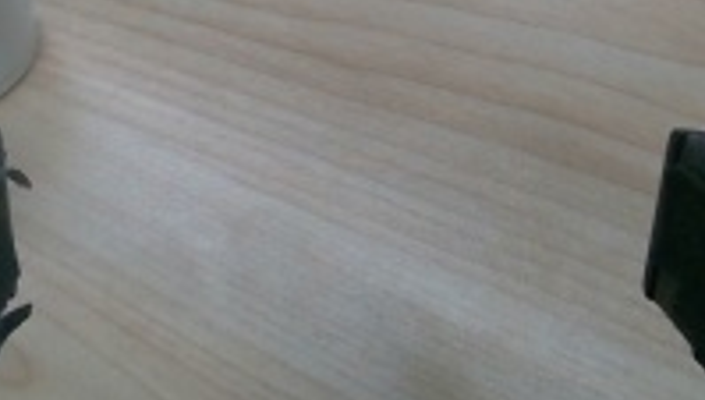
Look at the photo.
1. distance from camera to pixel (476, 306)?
approximately 14.2 cm
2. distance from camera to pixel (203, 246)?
approximately 13.8 cm
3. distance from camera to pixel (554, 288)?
approximately 14.6 cm
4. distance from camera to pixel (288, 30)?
approximately 15.6 cm
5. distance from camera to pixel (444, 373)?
approximately 13.7 cm
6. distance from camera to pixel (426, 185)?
approximately 14.9 cm
